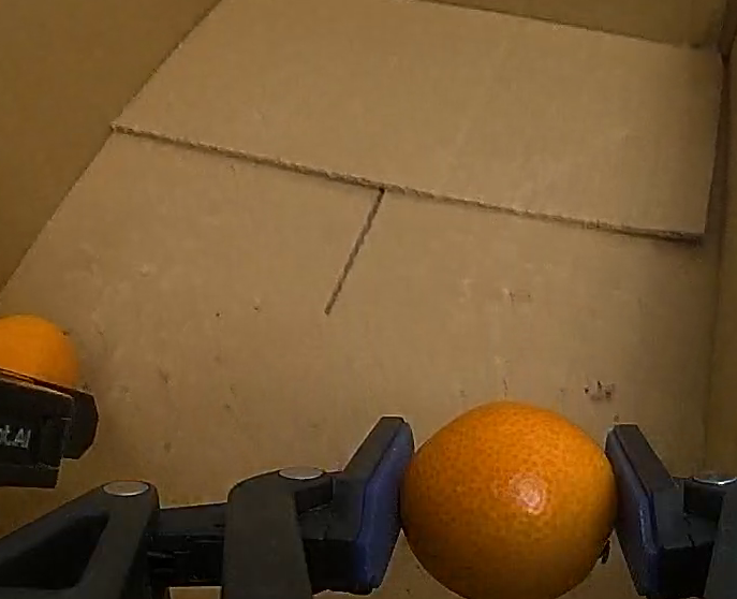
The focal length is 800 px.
**How long would a straight line from the surface at column 467, row 24 to the surface at column 432, row 208 be, in mm? No need to be exact. Number only.**
124

**how far between the surface at column 106, row 177 and the surface at column 183, row 352
In mm, please. No need to be exact. Number only.**
104

**the depth at the surface at column 109, row 269, in mm? No need to be exact. Number only.**
310

**What's the camera depth reading for the surface at column 432, row 208, in mm? No need to be exact. Number only.**
312

**Depth of the surface at column 162, row 312 from the viewer, in mm? No need to be exact. Number only.**
295

**Now find how far the surface at column 409, row 356 is from the surface at column 162, row 312. In mm, please. No need to be exact. Number only.**
95

**Is the surface at column 467, row 24 or is the surface at column 409, row 356 the farther one from the camera?**
surface at column 467, row 24

**Do you think the surface at column 106, row 177 or the surface at column 183, row 352 is closer to the camera?**
surface at column 183, row 352

